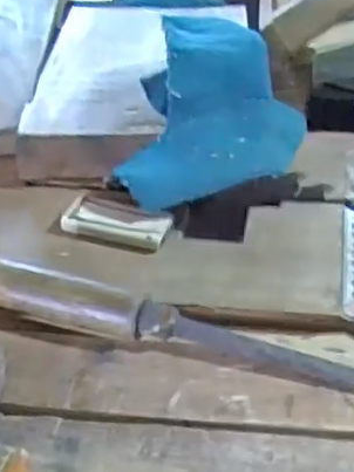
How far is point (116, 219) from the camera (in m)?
0.49
